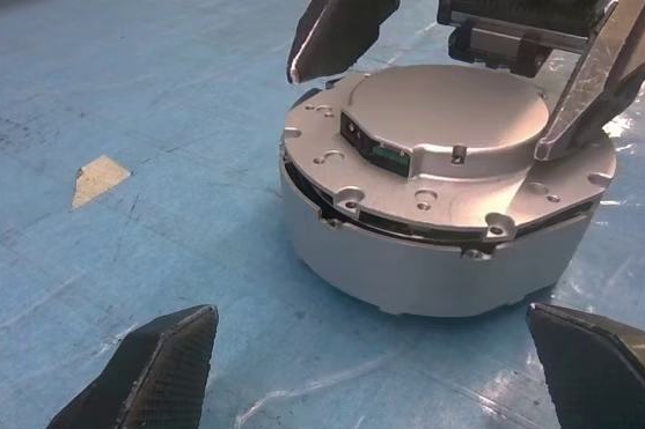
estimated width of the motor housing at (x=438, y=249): 81 millimetres
